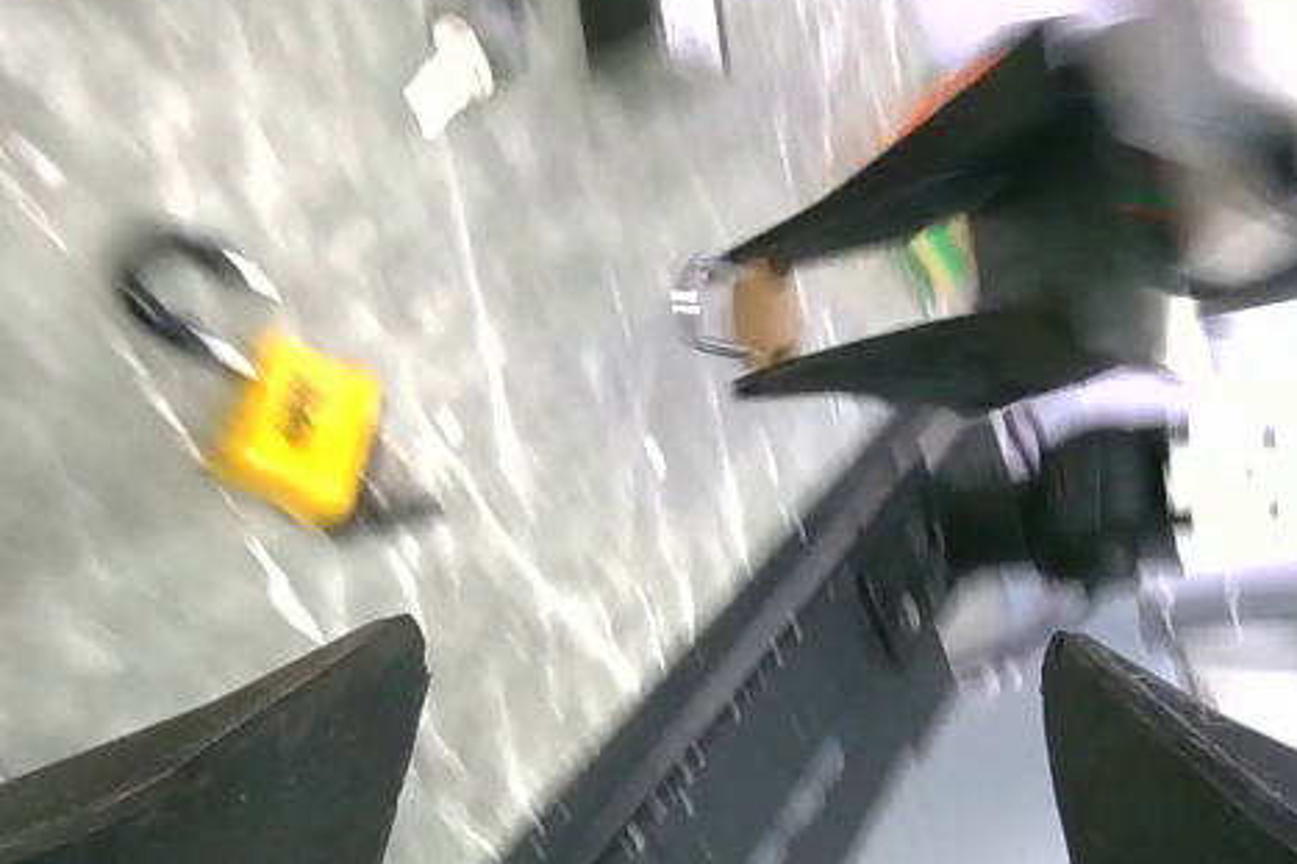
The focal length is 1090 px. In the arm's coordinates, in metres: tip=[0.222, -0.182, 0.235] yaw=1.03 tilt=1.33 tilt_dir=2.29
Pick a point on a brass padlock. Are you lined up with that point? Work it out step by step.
Brass padlock: pixel (298, 437)
Where the gripper would land if lowered straight down: (91, 734)
Gap right in the image ≈ 0.029 m
Gap up in the image ≈ 0.086 m
Image right, in the arm's axes = (cos(yaw), sin(yaw)) = (cos(1.03), sin(1.03)) = (0.515, 0.857)
Image up, in the arm's axes = (-sin(yaw), cos(yaw)) = (-0.857, 0.515)
Move = gap right × image right + gap up × image up = 0.029 × (0.515, 0.857) + 0.086 × (-0.857, 0.515) = (-0.059, 0.069) m
Goal = tip + move = (0.222, -0.182) + (-0.059, 0.069) = (0.163, -0.113) m
Length of the move = √((-0.059)² + 0.069²) = 0.091 m
Lined up (within 0.02 m)? 0.091 ≥ 0.02, so no
